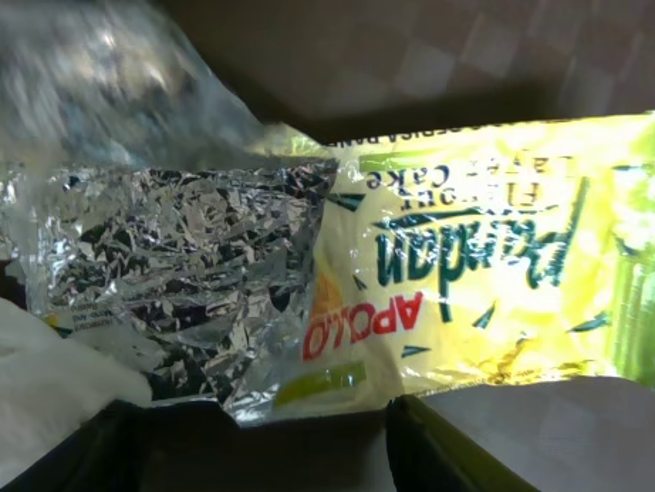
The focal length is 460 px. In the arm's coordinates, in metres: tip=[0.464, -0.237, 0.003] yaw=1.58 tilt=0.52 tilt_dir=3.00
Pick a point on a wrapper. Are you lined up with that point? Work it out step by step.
Wrapper: at (378, 270)
Spot straight below the gripper: (263, 419)
Gap right in the image ~ 0.021 m
Gap up in the image ~ 0.031 m
Image right, in the arm's axes = (cos(yaw), sin(yaw)) = (cos(1.58), sin(1.58)) = (-0.009, 1.000)
Image up, in the arm's axes = (-sin(yaw), cos(yaw)) = (-1.000, -0.009)
Move = gap right * image right + gap up * image up = 0.021 * (-0.009, 1.000) + 0.031 * (-1.000, -0.009) = (-0.031, 0.021) m
Goal = tip + move = (0.464, -0.237) + (-0.031, 0.021) = (0.433, -0.216) m
Length of the move = sqrt((-0.031)**2 + 0.021**2) = 0.037 m
Lined up (within 0.02 m)? 0.037 >= 0.02, so no
